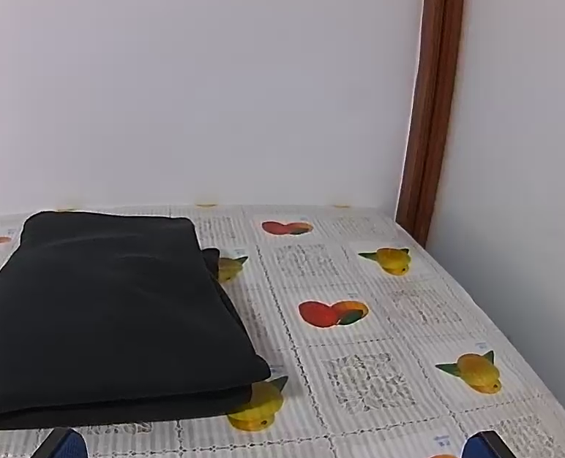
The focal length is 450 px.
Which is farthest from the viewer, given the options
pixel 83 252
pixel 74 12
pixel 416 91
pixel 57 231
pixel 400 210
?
pixel 400 210

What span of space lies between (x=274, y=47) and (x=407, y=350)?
52.3cm

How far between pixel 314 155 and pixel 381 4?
0.306m

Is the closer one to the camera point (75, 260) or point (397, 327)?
point (75, 260)

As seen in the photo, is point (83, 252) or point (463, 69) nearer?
point (83, 252)

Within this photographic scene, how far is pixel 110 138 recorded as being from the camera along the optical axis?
70.8 centimetres

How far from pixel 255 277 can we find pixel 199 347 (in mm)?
230

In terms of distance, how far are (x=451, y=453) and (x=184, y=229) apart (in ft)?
1.237

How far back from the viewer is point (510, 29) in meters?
0.582

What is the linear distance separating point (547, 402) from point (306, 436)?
269 millimetres

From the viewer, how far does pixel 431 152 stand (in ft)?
2.613

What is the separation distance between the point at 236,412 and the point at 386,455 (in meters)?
0.135

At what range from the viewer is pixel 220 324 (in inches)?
14.96

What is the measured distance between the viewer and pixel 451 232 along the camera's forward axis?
2.552 ft

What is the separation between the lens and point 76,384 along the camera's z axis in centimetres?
31.5

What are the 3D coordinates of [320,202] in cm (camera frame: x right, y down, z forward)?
(7.0, -5.0, 84.5)

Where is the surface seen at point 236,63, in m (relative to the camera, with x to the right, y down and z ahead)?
(-0.074, -0.276, 0.710)

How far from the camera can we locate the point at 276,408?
1.223ft

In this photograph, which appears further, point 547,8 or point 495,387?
point 547,8

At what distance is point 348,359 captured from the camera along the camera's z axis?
0.444m

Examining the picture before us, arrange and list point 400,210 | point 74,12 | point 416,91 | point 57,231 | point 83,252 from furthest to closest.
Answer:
1. point 400,210
2. point 416,91
3. point 74,12
4. point 57,231
5. point 83,252

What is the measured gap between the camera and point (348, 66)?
29.63 inches

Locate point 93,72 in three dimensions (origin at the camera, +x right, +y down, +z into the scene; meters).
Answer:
(-0.301, -0.264, 0.658)
